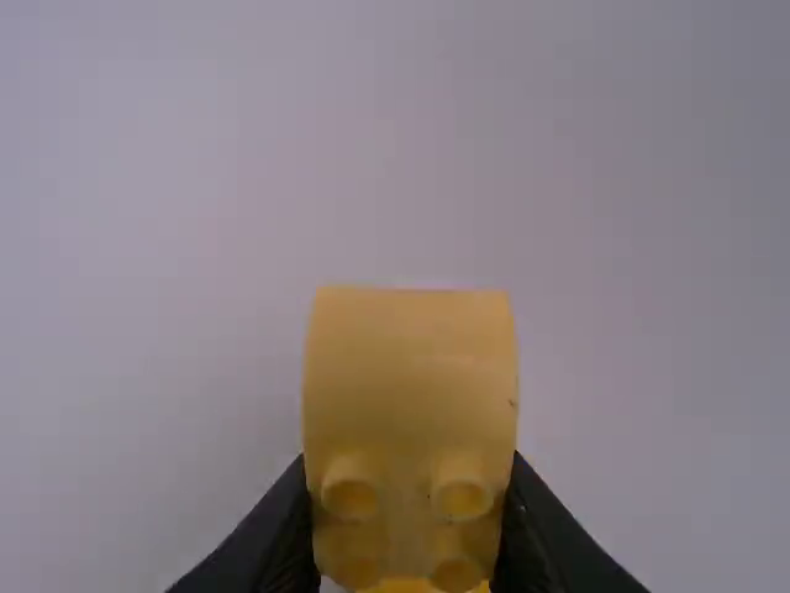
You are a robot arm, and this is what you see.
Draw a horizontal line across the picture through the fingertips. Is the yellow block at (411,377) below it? No.
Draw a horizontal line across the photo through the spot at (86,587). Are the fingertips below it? No.
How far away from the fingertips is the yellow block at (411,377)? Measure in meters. The gap is 0.029 meters.
